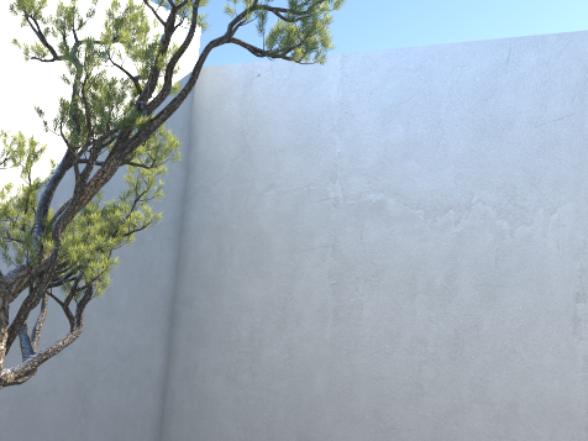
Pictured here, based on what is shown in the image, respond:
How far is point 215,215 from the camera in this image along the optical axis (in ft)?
20.9

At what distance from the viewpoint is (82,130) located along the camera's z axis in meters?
3.64

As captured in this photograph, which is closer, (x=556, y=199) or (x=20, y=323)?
(x=20, y=323)

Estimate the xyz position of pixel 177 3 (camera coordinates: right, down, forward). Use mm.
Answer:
(-357, -662, 3418)

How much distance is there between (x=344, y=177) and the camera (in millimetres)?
5915

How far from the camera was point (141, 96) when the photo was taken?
3416 mm

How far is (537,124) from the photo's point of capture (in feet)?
17.5

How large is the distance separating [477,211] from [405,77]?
856mm

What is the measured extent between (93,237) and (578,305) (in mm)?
2588

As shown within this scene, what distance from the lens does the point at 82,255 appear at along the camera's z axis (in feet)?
10.8

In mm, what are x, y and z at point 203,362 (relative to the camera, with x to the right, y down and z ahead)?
(-522, 816, 6241)

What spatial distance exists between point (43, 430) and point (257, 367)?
1.21 m

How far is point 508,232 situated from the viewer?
17.5 feet

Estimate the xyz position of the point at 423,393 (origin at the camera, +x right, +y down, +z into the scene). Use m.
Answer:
(0.65, 0.87, 5.44)

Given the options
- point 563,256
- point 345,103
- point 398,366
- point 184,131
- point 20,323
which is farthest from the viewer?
point 184,131

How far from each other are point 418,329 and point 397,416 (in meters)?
0.46

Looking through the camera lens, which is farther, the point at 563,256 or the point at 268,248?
the point at 268,248

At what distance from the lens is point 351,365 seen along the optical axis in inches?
224

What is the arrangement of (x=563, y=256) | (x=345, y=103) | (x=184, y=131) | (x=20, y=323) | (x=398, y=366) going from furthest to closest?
(x=184, y=131) → (x=345, y=103) → (x=398, y=366) → (x=563, y=256) → (x=20, y=323)

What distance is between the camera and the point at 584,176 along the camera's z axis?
5.17 m

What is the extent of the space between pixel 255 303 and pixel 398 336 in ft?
3.07

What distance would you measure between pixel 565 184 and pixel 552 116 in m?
0.34

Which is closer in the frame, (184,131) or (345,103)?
(345,103)
